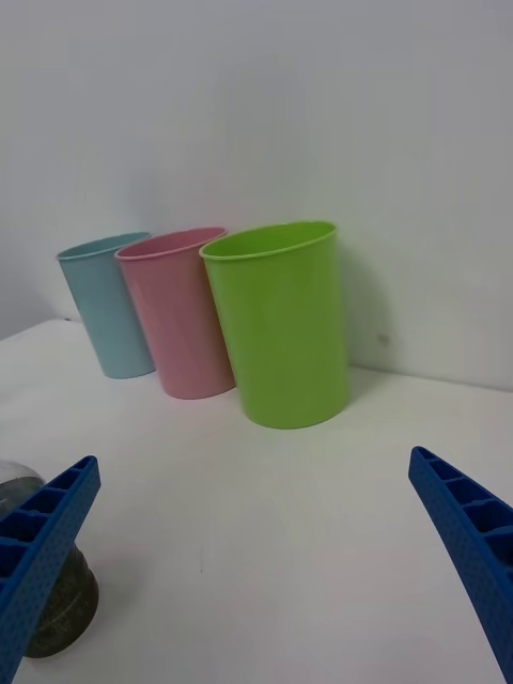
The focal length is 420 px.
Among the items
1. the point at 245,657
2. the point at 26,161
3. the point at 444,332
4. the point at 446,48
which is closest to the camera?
the point at 245,657

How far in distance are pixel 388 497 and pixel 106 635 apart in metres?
0.27

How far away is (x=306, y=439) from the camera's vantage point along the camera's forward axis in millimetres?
501

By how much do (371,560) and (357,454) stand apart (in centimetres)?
13.3

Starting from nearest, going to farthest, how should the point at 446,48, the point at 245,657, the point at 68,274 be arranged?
the point at 245,657 → the point at 446,48 → the point at 68,274

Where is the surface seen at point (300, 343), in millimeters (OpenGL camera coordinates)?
(55, 2, -478)

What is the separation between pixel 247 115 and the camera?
1.799 feet

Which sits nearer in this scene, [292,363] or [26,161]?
[292,363]

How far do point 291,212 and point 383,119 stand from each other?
0.536 feet

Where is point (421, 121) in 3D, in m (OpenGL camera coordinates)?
(0.180, 0.238, -0.440)

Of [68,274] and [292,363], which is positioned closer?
[292,363]

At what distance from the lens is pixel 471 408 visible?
0.50 metres

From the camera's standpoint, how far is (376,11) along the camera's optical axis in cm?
41.9

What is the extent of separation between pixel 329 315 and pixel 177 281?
20.7 centimetres

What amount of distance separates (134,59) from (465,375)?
25.54 inches

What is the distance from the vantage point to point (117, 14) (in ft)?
1.95

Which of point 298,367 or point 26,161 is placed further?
point 26,161

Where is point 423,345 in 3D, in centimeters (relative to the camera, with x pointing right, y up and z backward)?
(22.9, -0.1, -55.9)

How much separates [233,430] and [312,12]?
1.608ft

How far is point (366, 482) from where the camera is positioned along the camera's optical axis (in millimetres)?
421

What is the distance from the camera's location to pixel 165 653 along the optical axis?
304 millimetres

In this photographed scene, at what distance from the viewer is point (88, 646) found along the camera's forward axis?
319 millimetres

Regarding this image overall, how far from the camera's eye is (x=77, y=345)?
0.94m
